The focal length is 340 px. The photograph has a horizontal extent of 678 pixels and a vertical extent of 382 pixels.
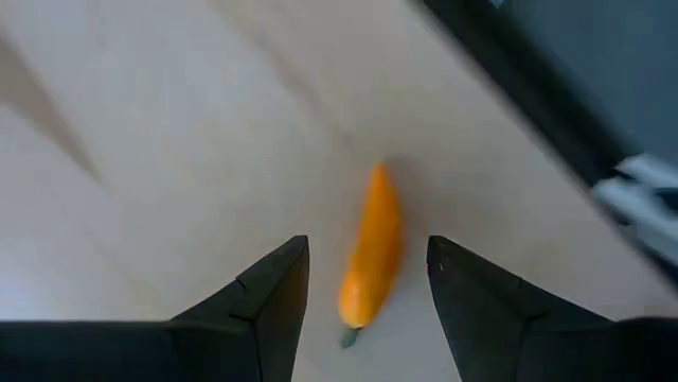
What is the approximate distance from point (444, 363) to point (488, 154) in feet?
0.268

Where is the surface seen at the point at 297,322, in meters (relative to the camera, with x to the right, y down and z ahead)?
(-0.011, 0.033, 0.088)

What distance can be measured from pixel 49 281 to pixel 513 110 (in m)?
0.185

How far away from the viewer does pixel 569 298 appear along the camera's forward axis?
0.430 feet

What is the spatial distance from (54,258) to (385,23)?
5.91 inches

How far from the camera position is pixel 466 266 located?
81 mm

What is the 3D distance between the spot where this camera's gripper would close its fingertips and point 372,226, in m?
0.014

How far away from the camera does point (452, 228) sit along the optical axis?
0.422ft

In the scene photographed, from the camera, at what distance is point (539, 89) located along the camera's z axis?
0.125 metres

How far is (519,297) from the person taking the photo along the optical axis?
66mm

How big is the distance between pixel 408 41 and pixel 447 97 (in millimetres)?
24

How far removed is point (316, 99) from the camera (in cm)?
12.5

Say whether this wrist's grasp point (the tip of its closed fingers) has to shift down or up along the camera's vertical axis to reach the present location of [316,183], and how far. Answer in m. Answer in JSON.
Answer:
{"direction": "up", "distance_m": 0.023}

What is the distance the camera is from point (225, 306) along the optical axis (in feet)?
0.204

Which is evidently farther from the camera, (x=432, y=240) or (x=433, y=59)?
(x=433, y=59)

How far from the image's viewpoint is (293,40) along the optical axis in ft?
0.403

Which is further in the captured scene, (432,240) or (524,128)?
(524,128)

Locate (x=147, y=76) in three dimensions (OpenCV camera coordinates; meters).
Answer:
(-0.070, -0.042, 0.123)

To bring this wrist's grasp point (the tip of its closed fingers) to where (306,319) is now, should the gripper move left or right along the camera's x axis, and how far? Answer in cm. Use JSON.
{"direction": "left", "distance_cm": 2.3}

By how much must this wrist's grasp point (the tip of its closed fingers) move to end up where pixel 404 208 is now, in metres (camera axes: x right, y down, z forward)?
(0.013, -0.014, 0.018)

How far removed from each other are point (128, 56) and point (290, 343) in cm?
11.4

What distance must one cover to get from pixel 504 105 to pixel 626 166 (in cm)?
5.1

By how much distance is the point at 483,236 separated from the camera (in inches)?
5.08

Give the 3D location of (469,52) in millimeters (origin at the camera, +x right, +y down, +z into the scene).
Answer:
(47, -51, 124)
